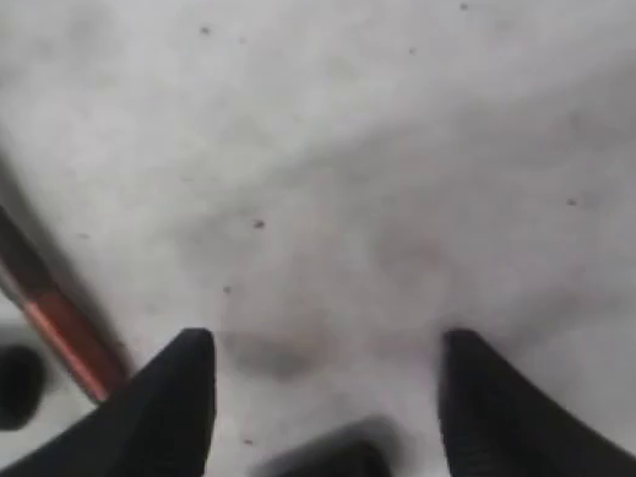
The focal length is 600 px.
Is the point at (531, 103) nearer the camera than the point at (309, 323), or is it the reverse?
point at (531, 103)
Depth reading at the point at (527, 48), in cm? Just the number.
10.2
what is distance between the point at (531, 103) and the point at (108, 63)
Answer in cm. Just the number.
7.9
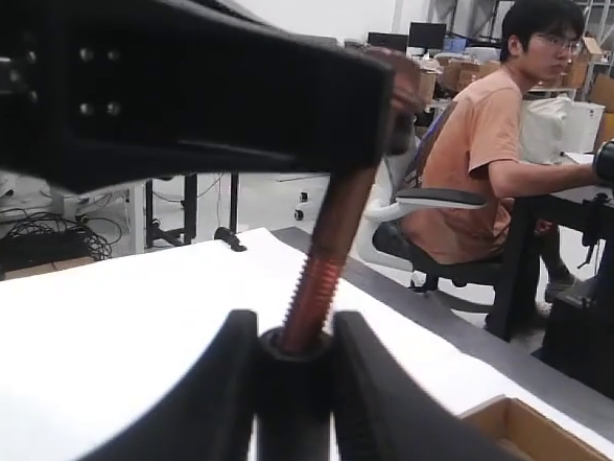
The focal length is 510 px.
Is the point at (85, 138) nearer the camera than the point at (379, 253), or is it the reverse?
point at (85, 138)
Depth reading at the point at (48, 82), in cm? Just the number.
10.3
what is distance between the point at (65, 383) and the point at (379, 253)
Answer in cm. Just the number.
128.7
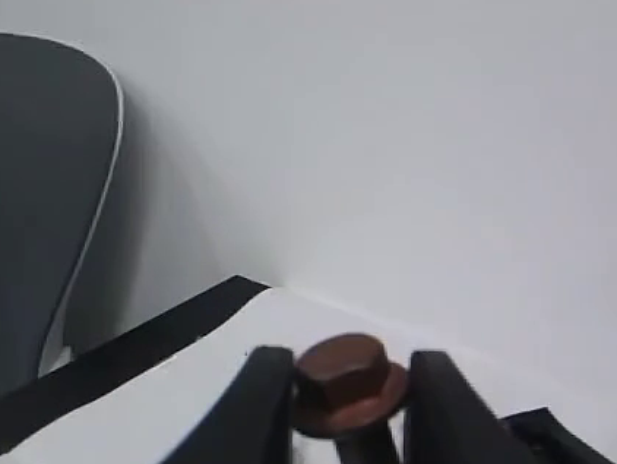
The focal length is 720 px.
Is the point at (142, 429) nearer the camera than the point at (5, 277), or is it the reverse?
point at (142, 429)
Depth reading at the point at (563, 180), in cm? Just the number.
66.4
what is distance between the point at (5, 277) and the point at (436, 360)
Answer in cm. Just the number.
92.9
